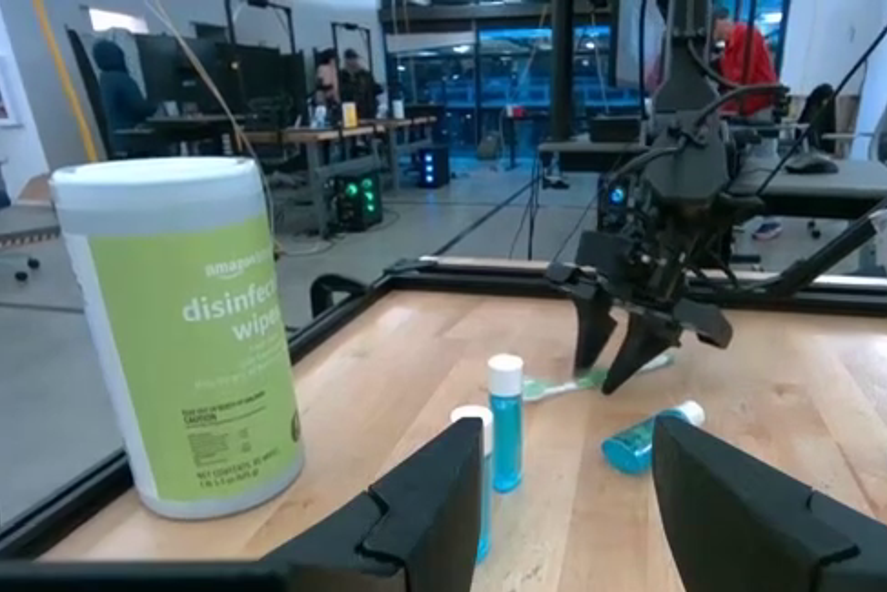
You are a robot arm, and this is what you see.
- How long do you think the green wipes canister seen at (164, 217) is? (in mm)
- Approximately 221 millimetres.
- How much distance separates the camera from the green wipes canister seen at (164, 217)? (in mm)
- Approximately 311 millimetres.
